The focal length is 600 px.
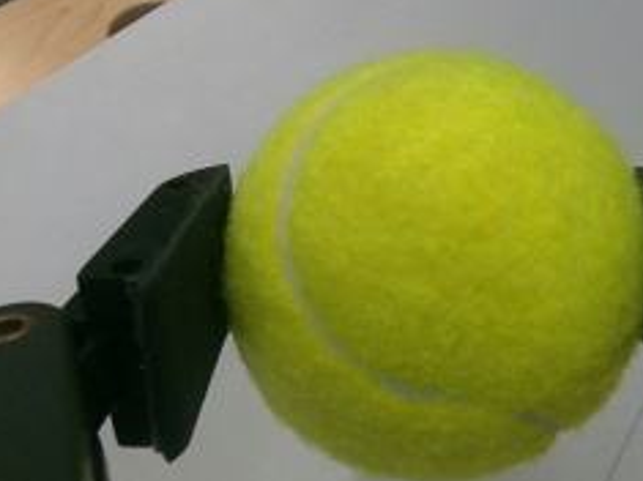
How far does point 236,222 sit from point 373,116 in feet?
0.10

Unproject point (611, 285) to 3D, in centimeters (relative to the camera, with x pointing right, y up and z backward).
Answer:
(4.3, -0.7, -8.3)

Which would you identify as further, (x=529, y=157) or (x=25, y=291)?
(x=25, y=291)

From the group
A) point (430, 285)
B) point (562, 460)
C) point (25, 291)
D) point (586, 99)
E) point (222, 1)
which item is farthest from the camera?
point (222, 1)

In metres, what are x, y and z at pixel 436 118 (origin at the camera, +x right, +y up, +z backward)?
(0.017, 0.018, -0.085)

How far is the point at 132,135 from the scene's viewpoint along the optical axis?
11.02 inches

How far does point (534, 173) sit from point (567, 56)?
0.25 meters

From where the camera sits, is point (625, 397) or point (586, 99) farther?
point (586, 99)

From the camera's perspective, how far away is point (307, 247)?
0.288 feet

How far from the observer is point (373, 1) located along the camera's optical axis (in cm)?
33.0

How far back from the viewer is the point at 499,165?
82 millimetres

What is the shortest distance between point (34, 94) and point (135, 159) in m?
0.07

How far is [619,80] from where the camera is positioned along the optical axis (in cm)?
28.4

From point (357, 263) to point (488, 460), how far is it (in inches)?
1.41

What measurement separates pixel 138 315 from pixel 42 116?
24.7 cm

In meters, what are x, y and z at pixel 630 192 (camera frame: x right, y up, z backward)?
(0.049, 0.008, -0.090)

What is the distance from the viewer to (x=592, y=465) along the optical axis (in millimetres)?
180

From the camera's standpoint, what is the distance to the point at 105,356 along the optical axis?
0.265ft

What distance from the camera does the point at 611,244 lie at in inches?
3.29

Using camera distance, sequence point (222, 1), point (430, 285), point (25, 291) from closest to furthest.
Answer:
point (430, 285), point (25, 291), point (222, 1)

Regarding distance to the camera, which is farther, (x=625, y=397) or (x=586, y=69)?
(x=586, y=69)

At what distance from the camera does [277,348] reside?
9.1cm
